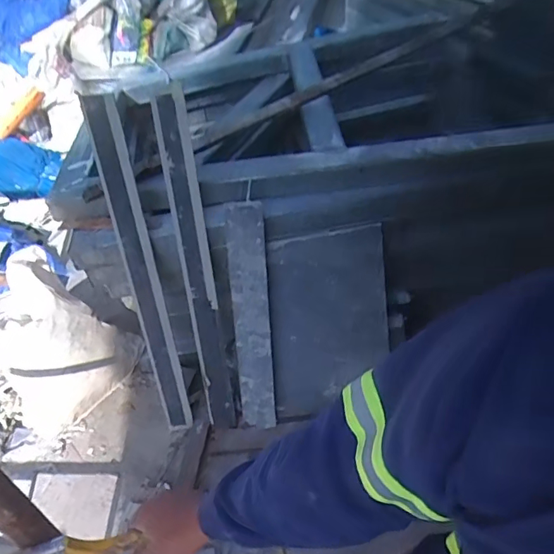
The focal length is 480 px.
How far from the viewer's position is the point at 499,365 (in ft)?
0.705

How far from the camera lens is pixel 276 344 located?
1.478m

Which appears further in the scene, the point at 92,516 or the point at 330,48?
the point at 330,48

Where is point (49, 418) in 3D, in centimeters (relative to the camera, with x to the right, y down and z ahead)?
(-77.3, 48.1, 164.1)

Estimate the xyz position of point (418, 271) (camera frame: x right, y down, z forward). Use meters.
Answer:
(0.491, -0.019, 1.672)

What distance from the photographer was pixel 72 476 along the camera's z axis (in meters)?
1.552

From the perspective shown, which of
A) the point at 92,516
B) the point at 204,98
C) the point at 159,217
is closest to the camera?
the point at 159,217

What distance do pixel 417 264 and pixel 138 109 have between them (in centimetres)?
129.2

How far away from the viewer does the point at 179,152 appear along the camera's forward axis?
48.74 inches

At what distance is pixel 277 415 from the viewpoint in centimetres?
158.3

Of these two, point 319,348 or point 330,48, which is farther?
point 330,48

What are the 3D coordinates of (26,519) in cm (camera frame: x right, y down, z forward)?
(-28.8, 27.9, 55.6)

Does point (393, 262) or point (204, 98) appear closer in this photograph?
point (393, 262)

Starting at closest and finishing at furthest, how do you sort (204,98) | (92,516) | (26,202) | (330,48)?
(92,516) → (204,98) → (330,48) → (26,202)

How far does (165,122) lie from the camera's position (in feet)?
3.885

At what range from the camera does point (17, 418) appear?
1.666 metres

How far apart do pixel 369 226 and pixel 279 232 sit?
0.268 m

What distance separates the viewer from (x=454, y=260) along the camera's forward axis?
1.623 metres

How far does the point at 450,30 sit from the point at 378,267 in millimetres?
1058

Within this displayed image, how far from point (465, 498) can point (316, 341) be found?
1.281 m

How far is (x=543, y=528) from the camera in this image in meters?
0.192

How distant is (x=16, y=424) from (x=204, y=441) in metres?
0.669

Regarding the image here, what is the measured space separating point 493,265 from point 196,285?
1014 millimetres
